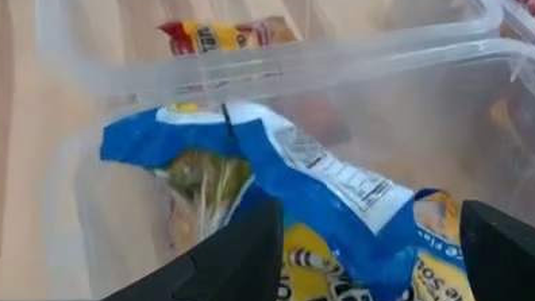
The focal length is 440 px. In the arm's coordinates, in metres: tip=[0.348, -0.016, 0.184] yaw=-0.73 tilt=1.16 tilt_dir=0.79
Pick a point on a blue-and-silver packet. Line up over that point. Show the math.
Blue-and-silver packet: at (327, 209)
Spot straight below the gripper: (356, 269)
Gap right in the image: about -0.009 m
Gap up in the image: about 0.016 m
Image right, in the arm's axes = (cos(yaw), sin(yaw)) = (cos(-0.73), sin(-0.73)) = (0.745, -0.667)
Image up, in the arm's axes = (-sin(yaw), cos(yaw)) = (0.667, 0.745)
Move = gap right * image right + gap up * image up = -0.009 * (0.745, -0.667) + 0.016 * (0.667, 0.745) = (0.004, 0.018) m
Goal = tip + move = (0.348, -0.016) + (0.004, 0.018) = (0.352, 0.002) m
Distance to move = sqrt(0.004^2 + 0.018^2) = 0.018 m
Lined up already (within 0.02 m)? 0.018 < 0.02, so yes
